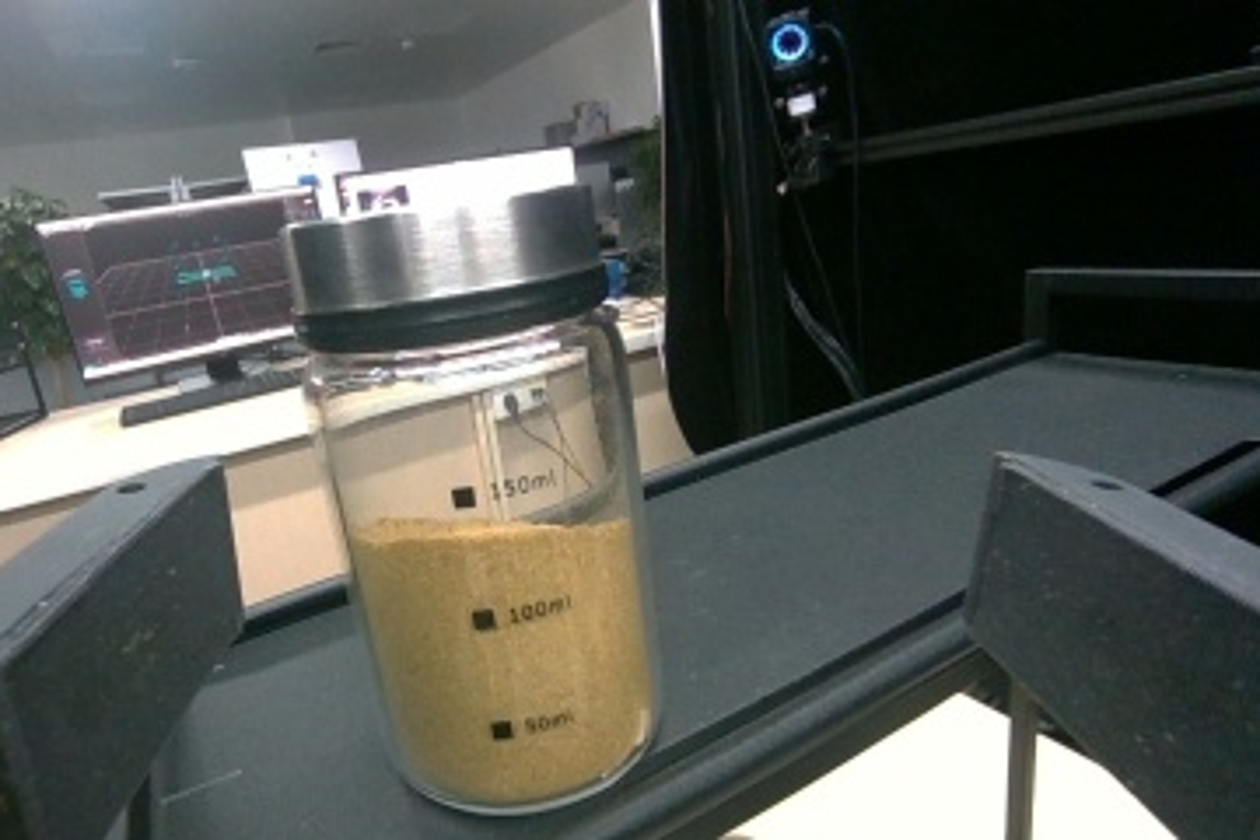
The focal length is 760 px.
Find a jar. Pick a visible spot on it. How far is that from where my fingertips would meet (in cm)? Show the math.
Where the fingertips would meet: at (599, 471), depth ≈ 11.4 cm
Jar: at (467, 383), depth ≈ 11.1 cm
Forward = object depth - fingertip depth = 11.1 - 11.4 = -0.3 cm
Right of the fingertips ≈ -1.9 cm
Down from the fingertips ≈ -1.3 cm
Total distance = √(forward² + right² + down²) = √((-0.3)² + (-1.9)² + (-1.3)²) = 2.3 cm
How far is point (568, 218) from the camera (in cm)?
11.7
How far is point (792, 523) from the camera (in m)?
0.23
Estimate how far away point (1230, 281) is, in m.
0.28
